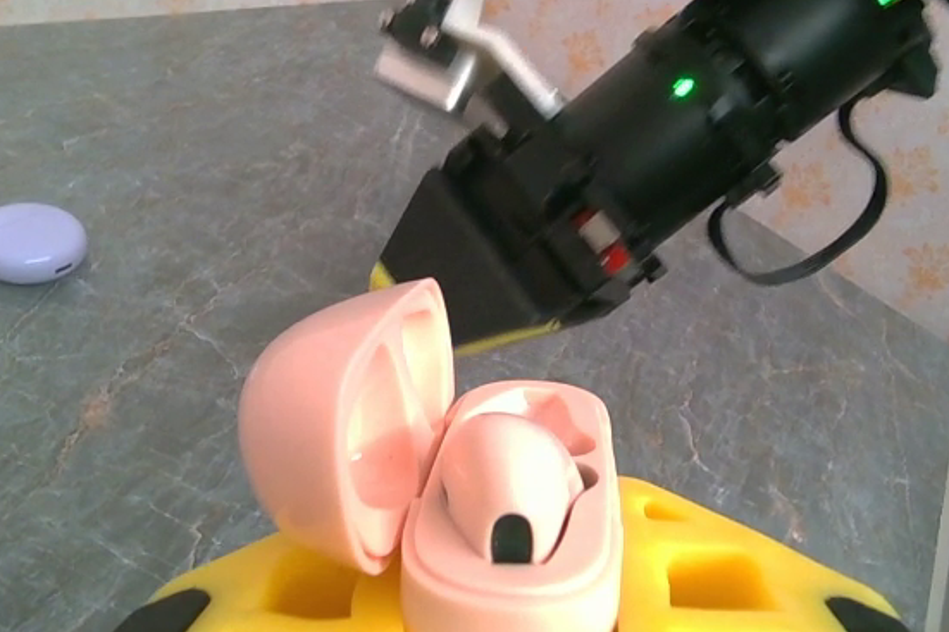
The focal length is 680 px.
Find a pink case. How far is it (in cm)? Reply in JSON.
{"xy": [565, 567], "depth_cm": 5.6}
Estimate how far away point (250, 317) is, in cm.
36.3
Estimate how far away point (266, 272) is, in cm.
39.2
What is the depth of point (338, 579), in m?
0.067
